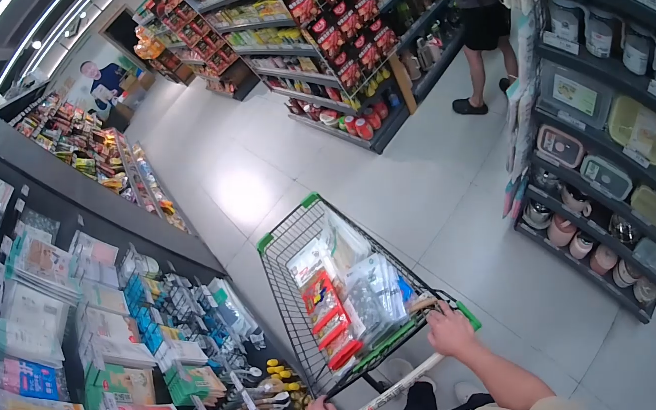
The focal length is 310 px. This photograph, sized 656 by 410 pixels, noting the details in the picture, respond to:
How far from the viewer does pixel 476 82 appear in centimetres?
171.0

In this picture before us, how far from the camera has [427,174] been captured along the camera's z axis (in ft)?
6.33

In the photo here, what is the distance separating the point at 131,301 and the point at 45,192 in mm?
755

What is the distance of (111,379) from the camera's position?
0.72 m

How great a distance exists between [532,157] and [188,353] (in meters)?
1.62

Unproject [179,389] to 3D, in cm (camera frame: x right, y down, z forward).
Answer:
(-55.2, 69.7, 91.2)

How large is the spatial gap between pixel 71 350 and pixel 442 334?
1.26 meters

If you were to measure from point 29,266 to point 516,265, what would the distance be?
2146 mm

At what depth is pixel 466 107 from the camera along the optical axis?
1.95m

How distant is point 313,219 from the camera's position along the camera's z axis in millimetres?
1342

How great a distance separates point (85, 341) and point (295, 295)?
87.0 centimetres

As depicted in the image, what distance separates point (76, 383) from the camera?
0.67 m

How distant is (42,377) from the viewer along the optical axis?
0.48m

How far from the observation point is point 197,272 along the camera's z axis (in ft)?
6.33

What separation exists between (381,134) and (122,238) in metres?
1.81

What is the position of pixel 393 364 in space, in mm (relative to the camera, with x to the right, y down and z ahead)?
(353, 810, 1404)

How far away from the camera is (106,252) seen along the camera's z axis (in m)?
1.33

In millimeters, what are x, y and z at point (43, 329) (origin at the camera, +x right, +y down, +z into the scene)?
(-926, 399, 617)
